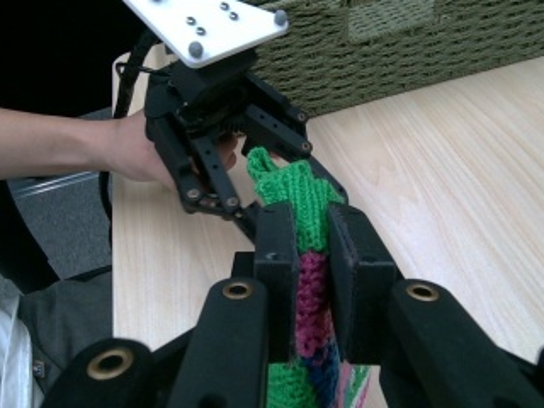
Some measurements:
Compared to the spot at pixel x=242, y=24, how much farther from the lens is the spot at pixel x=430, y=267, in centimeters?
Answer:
7.2 centimetres
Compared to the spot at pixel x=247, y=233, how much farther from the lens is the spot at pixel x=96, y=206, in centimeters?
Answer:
105.2 centimetres
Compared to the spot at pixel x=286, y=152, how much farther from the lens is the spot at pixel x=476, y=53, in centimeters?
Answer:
12.4 centimetres
